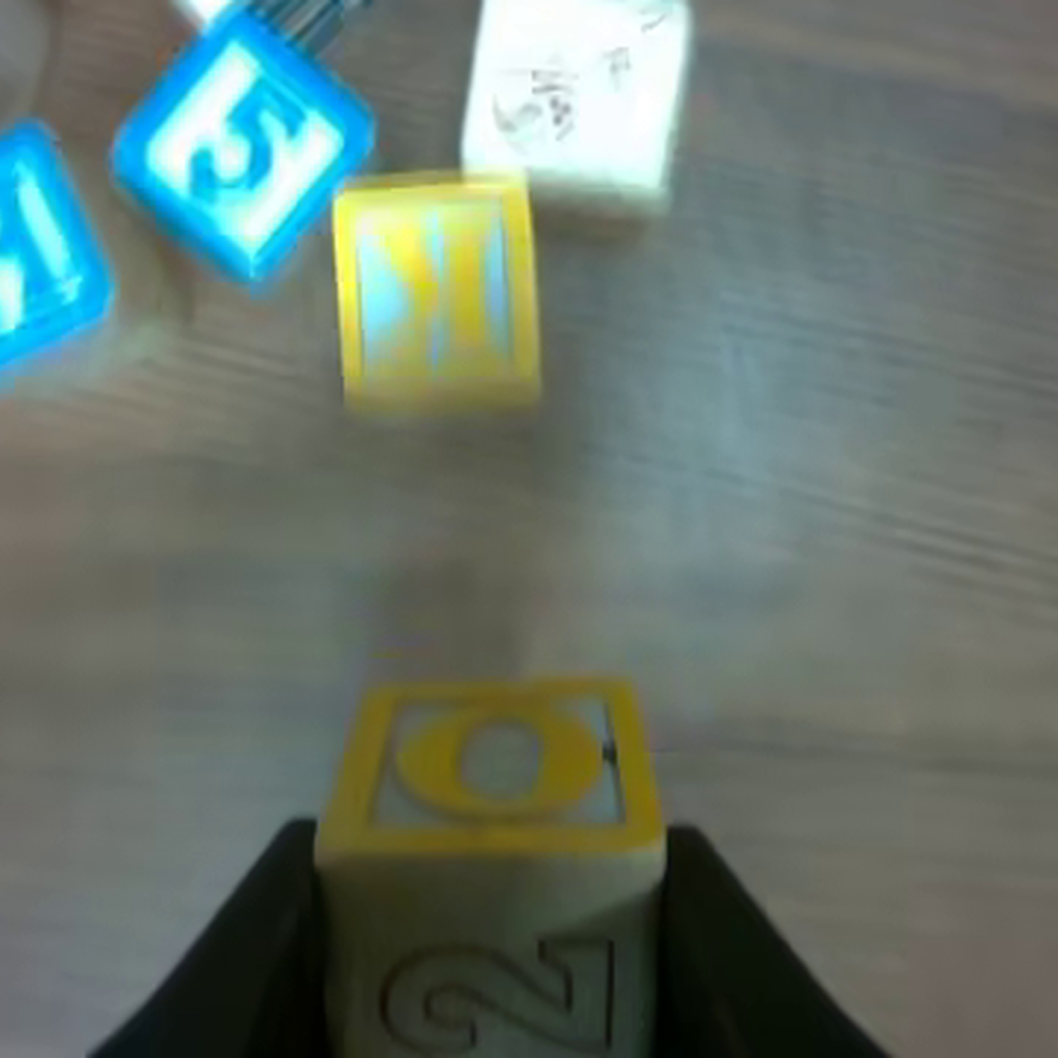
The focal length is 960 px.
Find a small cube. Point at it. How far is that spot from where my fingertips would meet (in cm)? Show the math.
Where the fingertips would meet: pixel (521, 875), depth ~ 9.5 cm
Small cube: pixel (580, 60), depth ~ 14.0 cm
Forward = object depth - fingertip depth = 14.0 - 9.5 = 4.5 cm
Right of the fingertips ~ 0.9 cm
Down from the fingertips ~ -10.3 cm
Distance = sqrt(forward**2 + right**2 + down**2) = sqrt(4.5**2 + 0.9**2 + (-10.3)**2) = 11.3 cm
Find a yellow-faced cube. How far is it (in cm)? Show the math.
Pixel: (489, 839)
Opposite edges: (318, 868), (662, 868)
Apparent size = 662 - 318 = 344 px
Real size ~ 2.8 cm
Distance from the camera = focal length * real size / apparent size = 960 * 2.8 / 344 = 7.8 cm
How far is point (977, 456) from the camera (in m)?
0.173
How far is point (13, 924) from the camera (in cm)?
17.9
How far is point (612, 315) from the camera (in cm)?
17.2
